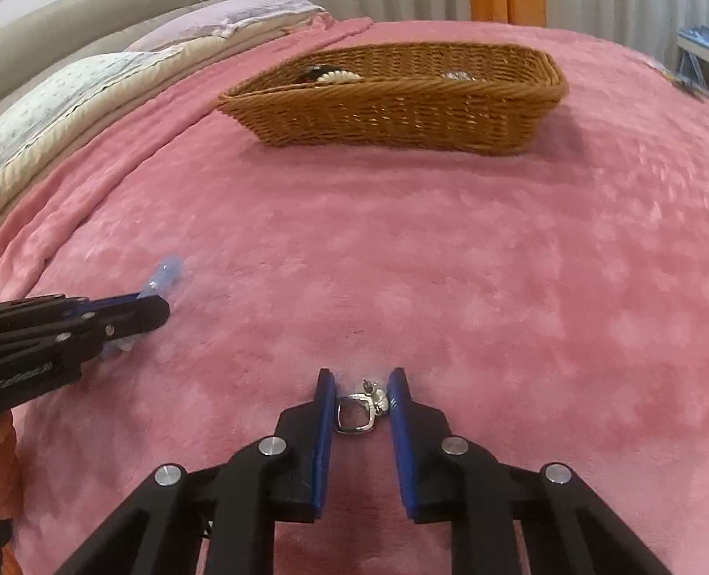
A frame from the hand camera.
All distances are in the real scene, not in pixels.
The estimated distance from the spot at <275, 298> to the spot at <443, 319> is 7.9cm.
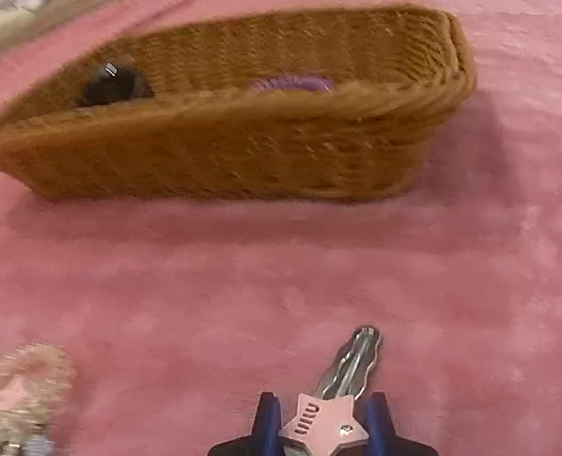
The estimated distance from the spot at <210, 89> to the spot at <426, 415> is 29.5cm.
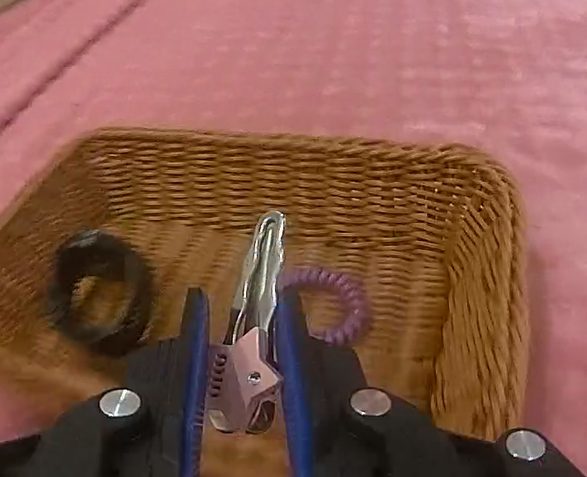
The estimated distance from the spot at <151, 316> to the spot at <188, 74> is 31.8cm.
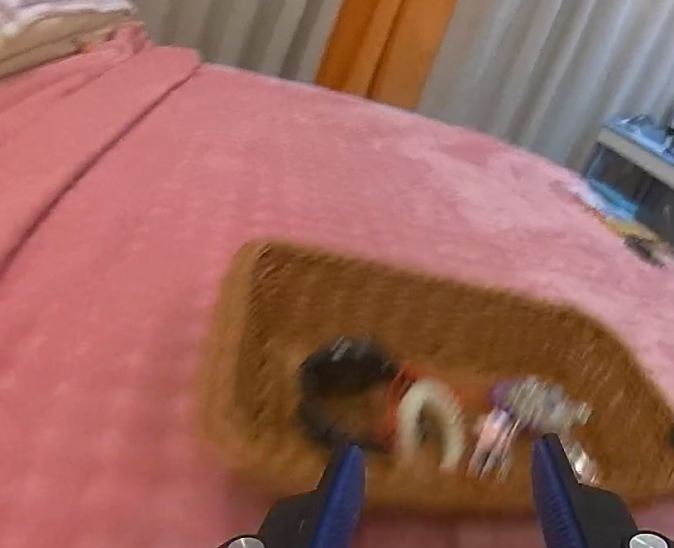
The estimated distance from the spot at <658, 366> to the spot at <64, 170> is 65.6cm.
